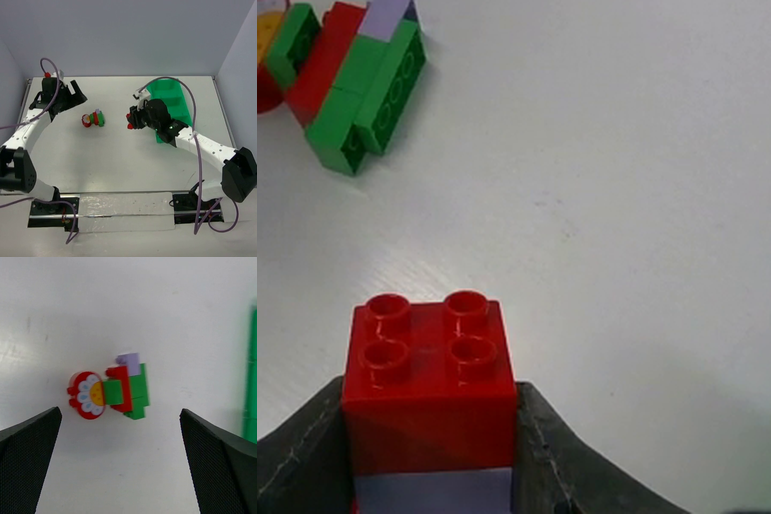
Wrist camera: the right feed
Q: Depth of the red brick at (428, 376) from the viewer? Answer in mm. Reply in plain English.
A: The distance between the camera and the red brick at (428, 376) comes out to 126 millimeters.
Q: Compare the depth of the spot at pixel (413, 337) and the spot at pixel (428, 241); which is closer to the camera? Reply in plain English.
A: Looking at the spot at pixel (413, 337) and the spot at pixel (428, 241), the camera sits closer to the spot at pixel (413, 337).
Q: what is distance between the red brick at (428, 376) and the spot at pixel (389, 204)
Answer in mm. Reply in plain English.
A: The distance separating the red brick at (428, 376) and the spot at pixel (389, 204) is roughly 230 millimeters.
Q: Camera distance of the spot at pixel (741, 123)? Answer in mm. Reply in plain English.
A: The spot at pixel (741, 123) has a depth from the camera of 352 millimeters.
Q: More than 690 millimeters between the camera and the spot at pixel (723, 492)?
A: nope
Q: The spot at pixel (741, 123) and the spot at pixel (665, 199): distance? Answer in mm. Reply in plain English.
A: The direct distance between the spot at pixel (741, 123) and the spot at pixel (665, 199) works out to 56 millimeters.
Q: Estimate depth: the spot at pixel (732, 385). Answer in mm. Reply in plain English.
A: The spot at pixel (732, 385) is at a depth of 310 millimeters.
